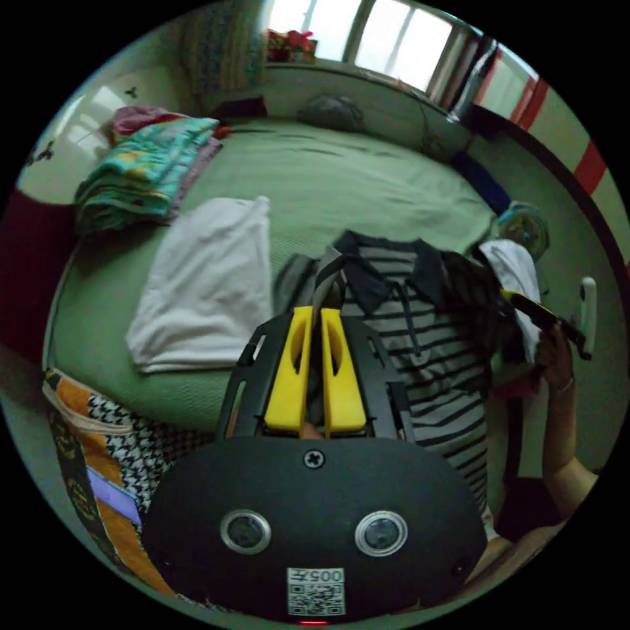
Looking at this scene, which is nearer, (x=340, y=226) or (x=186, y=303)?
(x=186, y=303)

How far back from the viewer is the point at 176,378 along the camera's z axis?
21.5cm

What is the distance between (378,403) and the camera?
2.65 inches

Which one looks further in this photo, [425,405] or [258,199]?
[258,199]

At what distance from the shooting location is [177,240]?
26.3cm

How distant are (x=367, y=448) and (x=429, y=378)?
302mm

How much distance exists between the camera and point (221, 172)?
39.4cm

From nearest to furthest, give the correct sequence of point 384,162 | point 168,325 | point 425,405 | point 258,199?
point 168,325
point 425,405
point 258,199
point 384,162

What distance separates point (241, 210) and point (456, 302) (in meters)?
0.49

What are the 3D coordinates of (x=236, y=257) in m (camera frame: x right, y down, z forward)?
(-0.133, -0.103, 0.277)

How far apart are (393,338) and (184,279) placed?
364 mm

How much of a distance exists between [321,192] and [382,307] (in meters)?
0.32

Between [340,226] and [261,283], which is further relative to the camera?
[340,226]

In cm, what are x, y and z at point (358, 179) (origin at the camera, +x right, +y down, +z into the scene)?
(12.4, -41.9, 44.7)

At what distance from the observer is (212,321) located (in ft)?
0.82

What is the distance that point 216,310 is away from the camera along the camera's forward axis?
0.26 meters

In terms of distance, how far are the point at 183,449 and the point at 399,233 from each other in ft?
2.37

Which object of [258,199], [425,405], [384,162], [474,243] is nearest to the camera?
[425,405]

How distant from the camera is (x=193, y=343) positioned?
23.4 centimetres

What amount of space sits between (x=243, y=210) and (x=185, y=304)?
213 millimetres

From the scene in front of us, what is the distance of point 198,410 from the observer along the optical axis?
21.8cm

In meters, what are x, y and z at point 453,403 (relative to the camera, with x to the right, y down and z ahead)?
(0.248, 0.151, 0.258)

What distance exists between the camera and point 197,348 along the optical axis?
0.766ft
